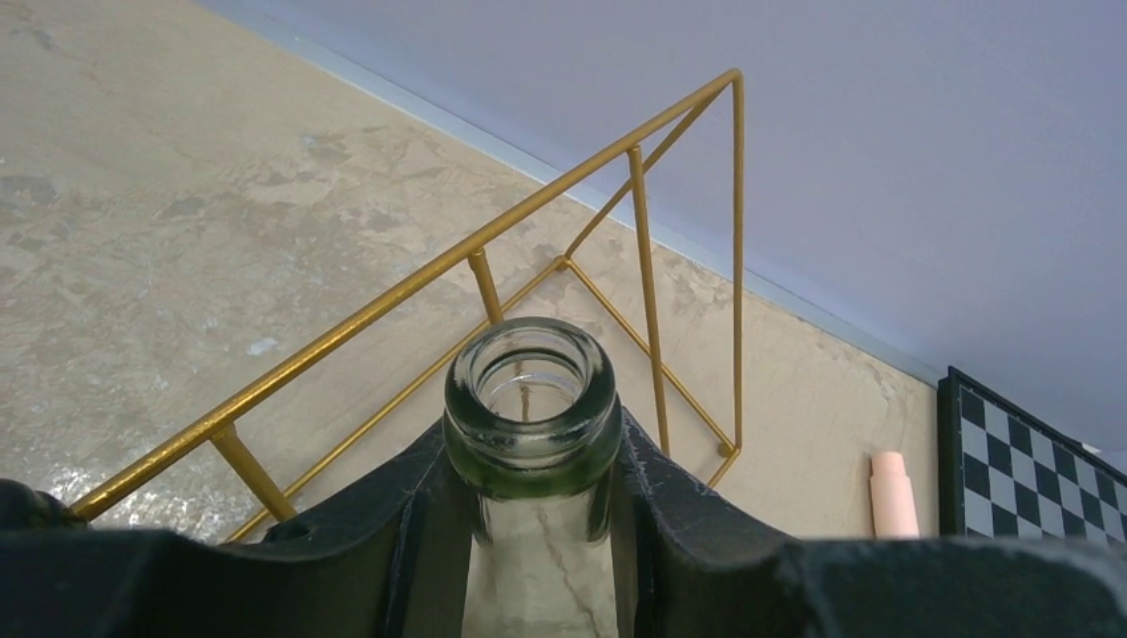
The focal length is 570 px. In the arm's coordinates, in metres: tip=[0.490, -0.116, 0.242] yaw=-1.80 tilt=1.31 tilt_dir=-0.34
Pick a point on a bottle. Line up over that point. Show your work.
Bottle: at (549, 492)
Spot straight below the gripper: (541, 417)
Offset right in the picture: about -0.013 m
Offset up in the picture: about -0.025 m
Picture right, in the arm's axes = (cos(yaw), sin(yaw)) = (cos(-1.80), sin(-1.80)) = (-0.227, -0.974)
Picture up, in the arm's axes = (-sin(yaw), cos(yaw)) = (0.974, -0.227)
Move = offset right * picture right + offset up * picture up = -0.013 * (-0.227, -0.974) + (-0.025) * (0.974, -0.227) = (-0.021, 0.018) m
Target = tip + move = (0.490, -0.116) + (-0.021, 0.018) = (0.469, -0.098) m
Distance to move = sqrt((-0.021)^2 + 0.018^2) = 0.028 m
Already lined up (within 0.02 m)? 0.028 >= 0.02, so no
